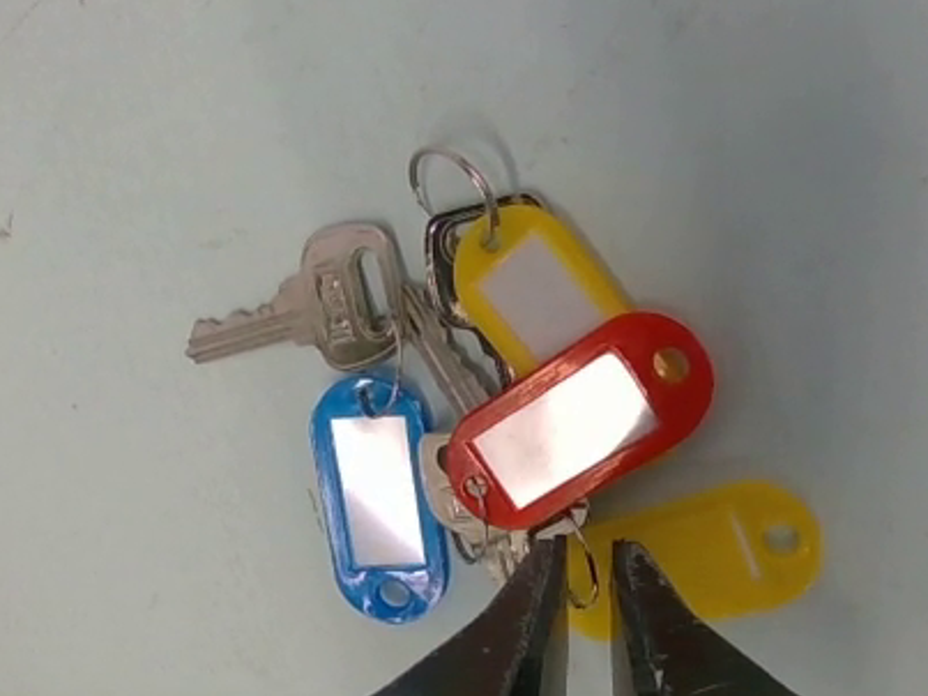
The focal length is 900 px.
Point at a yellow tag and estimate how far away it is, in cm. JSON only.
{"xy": [535, 291], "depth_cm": 15.0}
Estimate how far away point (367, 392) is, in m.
0.169
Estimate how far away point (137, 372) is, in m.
0.193
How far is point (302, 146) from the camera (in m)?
0.164
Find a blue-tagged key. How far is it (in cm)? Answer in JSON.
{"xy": [388, 542], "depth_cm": 17.6}
